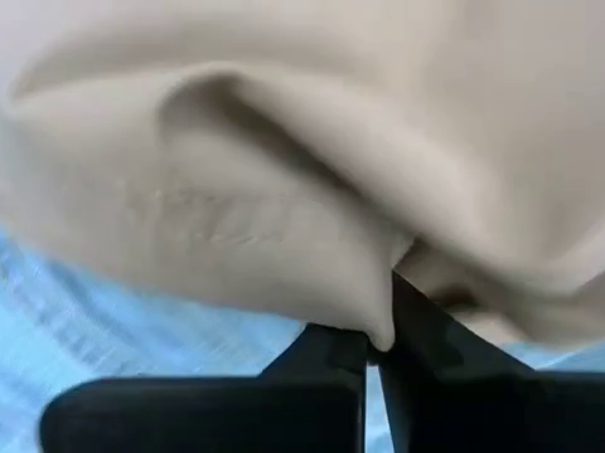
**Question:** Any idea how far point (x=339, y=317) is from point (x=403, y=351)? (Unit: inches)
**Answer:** Approx. 0.5 inches

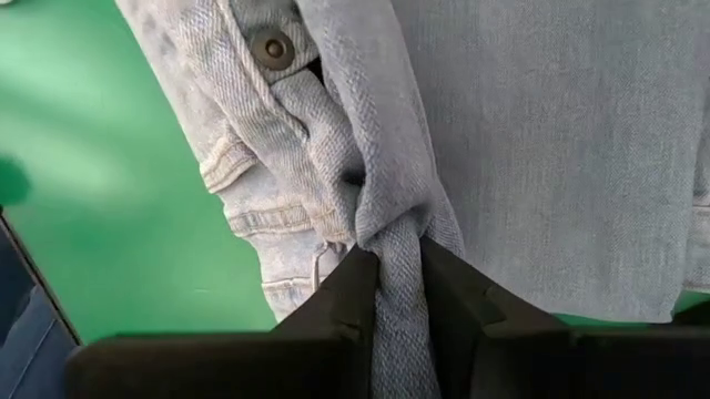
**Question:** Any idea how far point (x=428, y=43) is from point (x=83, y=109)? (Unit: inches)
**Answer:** Approx. 12.5 inches

